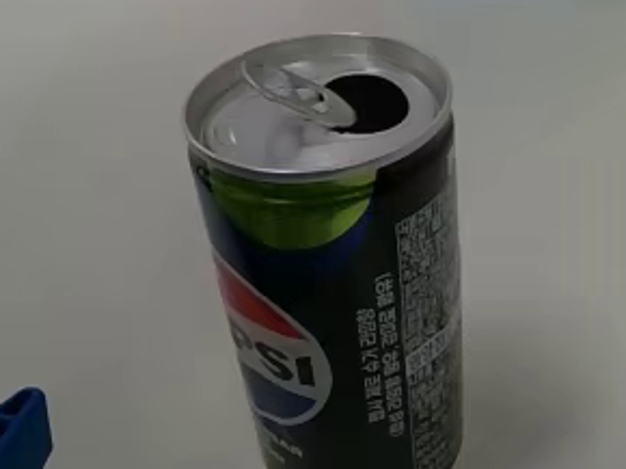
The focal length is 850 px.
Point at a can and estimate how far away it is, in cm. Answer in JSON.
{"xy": [327, 277], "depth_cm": 15.5}
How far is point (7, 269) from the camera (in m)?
0.289
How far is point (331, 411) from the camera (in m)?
0.176
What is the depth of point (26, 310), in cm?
27.1
